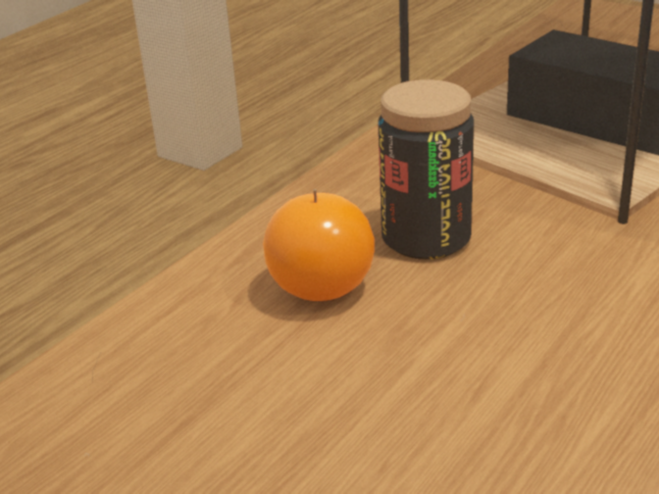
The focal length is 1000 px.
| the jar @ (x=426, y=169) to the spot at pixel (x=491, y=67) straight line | 42.6 cm |
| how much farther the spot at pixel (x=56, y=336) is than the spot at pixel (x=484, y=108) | 125.8 cm |
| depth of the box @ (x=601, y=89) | 91.1 cm |
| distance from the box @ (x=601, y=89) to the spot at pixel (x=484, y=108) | 13.7 cm |
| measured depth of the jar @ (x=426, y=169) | 74.3 cm |
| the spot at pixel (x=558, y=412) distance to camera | 63.2 cm |
